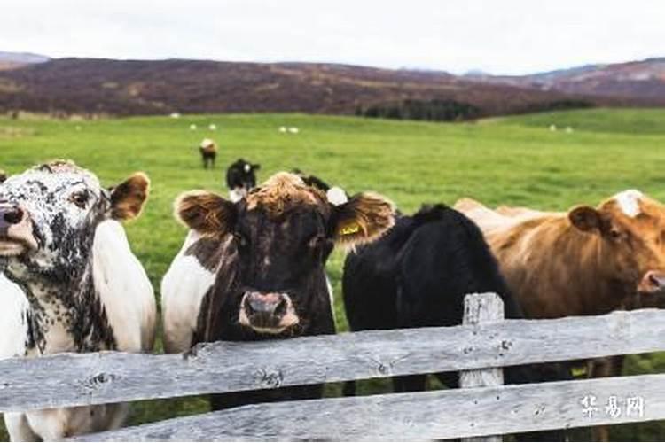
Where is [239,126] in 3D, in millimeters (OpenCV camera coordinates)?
(-5711, -5875, 56312)

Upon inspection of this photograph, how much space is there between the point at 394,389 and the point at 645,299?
7.31 feet

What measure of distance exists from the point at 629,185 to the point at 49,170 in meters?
26.5

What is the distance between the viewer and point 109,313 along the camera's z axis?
5414 millimetres

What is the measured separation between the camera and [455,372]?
6.42 metres

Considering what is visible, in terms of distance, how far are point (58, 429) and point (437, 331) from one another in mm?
2177

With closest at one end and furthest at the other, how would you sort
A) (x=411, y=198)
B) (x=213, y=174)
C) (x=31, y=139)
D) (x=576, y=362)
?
(x=576, y=362) → (x=411, y=198) → (x=213, y=174) → (x=31, y=139)

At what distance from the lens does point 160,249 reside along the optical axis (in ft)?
49.3

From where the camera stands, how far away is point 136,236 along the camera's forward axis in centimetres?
1628

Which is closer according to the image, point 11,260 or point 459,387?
point 11,260

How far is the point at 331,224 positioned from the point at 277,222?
48 cm

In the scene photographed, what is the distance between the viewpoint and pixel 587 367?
774 centimetres

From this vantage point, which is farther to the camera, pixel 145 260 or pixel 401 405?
pixel 145 260

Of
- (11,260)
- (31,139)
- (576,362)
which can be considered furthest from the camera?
(31,139)

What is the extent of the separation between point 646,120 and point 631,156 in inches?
1087

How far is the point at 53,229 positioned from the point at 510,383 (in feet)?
9.69

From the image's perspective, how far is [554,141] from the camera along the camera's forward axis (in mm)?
51750

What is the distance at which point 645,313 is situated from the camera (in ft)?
18.7

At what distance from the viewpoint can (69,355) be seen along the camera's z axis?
462 cm

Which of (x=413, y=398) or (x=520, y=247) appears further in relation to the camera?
(x=520, y=247)

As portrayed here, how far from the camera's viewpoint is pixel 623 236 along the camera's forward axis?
7.14 m

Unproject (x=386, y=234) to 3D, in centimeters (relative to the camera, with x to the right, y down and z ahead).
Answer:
(46, 11, 791)

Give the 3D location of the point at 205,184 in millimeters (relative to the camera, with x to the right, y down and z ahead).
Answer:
(-3747, -1084, 26906)
